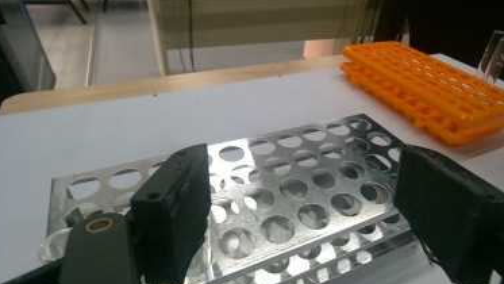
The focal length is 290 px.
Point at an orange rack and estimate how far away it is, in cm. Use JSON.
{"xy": [457, 107], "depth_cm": 34.3}
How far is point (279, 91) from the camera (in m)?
0.45
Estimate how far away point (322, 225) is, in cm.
16.6
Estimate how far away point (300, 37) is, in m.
1.62
